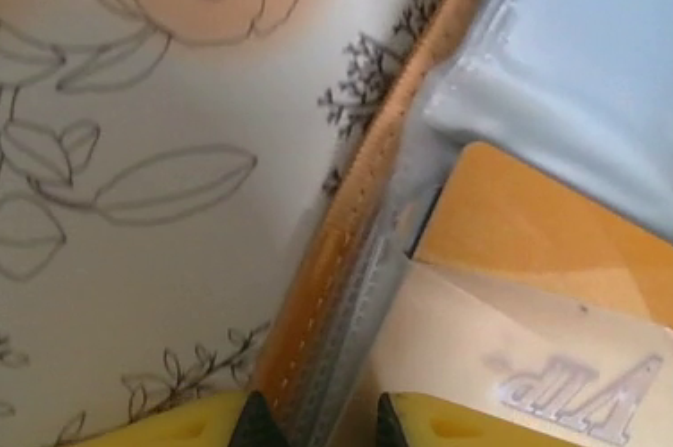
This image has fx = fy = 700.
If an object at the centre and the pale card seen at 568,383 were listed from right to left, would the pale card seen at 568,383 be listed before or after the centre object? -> Before
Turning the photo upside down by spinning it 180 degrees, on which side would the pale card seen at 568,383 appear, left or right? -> Left
